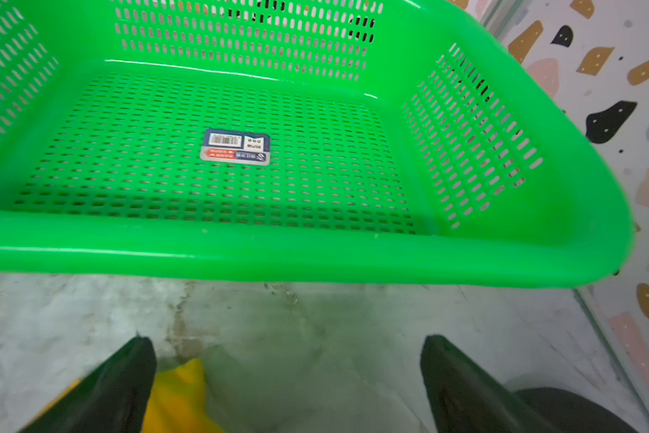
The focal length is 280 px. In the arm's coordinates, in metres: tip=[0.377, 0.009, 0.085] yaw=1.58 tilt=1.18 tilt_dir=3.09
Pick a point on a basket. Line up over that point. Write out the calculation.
Basket: at (242, 248)
Going straight down, the gripper lands at: (271, 387)
Gap right in the image: about -0.020 m
Gap up in the image: about 0.019 m
Image right, in the arm's axes = (cos(yaw), sin(yaw)) = (cos(1.58), sin(1.58)) = (-0.009, 1.000)
Image up, in the arm's axes = (-sin(yaw), cos(yaw)) = (-1.000, -0.009)
Move = gap right * image right + gap up * image up = -0.020 * (-0.009, 1.000) + 0.019 * (-1.000, -0.009) = (-0.019, -0.020) m
Target = tip + move = (0.377, 0.009) + (-0.019, -0.020) = (0.358, -0.011) m
Length of the move = sqrt((-0.019)^2 + (-0.020)^2) = 0.028 m
Lined up before the move (within 0.02 m)? 0.028 >= 0.02, so no
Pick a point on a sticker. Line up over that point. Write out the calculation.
Sticker: at (236, 146)
Going straight down, the gripper lands at: (271, 387)
Gap right in the image: about -0.040 m
Gap up in the image: about 0.154 m
Image right, in the arm's axes = (cos(yaw), sin(yaw)) = (cos(1.58), sin(1.58)) = (-0.009, 1.000)
Image up, in the arm's axes = (-sin(yaw), cos(yaw)) = (-1.000, -0.009)
Move = gap right * image right + gap up * image up = -0.040 * (-0.009, 1.000) + 0.154 * (-1.000, -0.009) = (-0.154, -0.041) m
Target = tip + move = (0.377, 0.009) + (-0.154, -0.041) = (0.223, -0.032) m
Length of the move = sqrt((-0.154)^2 + (-0.041)^2) = 0.159 m
Lined up before the move (within 0.02 m)? 0.159 >= 0.02, so no
